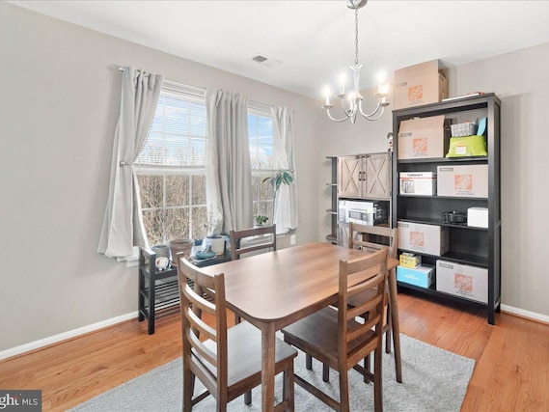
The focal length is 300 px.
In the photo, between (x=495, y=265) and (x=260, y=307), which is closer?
(x=260, y=307)

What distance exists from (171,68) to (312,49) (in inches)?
54.2

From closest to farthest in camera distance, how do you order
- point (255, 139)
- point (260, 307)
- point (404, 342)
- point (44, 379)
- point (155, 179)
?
point (260, 307)
point (44, 379)
point (404, 342)
point (155, 179)
point (255, 139)

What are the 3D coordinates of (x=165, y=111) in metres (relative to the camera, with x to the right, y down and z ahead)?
(-1.07, -0.93, 2.97)

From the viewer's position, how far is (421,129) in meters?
3.09

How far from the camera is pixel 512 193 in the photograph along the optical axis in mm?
2811

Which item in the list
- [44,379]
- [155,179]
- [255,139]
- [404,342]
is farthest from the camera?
[255,139]

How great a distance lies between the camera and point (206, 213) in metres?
3.24

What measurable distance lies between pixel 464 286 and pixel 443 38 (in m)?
2.30

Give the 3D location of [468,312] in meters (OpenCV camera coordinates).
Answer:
(1.92, 1.05, 2.90)

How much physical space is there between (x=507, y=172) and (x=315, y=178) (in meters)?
2.32

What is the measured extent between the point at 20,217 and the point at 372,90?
385 cm

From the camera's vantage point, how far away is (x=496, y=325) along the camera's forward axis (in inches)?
104

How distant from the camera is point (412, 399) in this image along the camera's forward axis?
1748 mm

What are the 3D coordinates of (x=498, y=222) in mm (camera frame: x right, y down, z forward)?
(2152, 158, 2800)

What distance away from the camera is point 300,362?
2.16 meters

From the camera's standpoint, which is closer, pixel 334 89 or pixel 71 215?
pixel 71 215

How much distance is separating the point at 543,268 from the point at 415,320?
50.0 inches

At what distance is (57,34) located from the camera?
2351 millimetres

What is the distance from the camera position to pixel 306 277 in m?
1.73

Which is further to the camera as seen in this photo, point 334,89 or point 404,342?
point 334,89

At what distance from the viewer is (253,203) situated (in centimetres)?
368

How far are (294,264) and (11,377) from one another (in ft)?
6.58
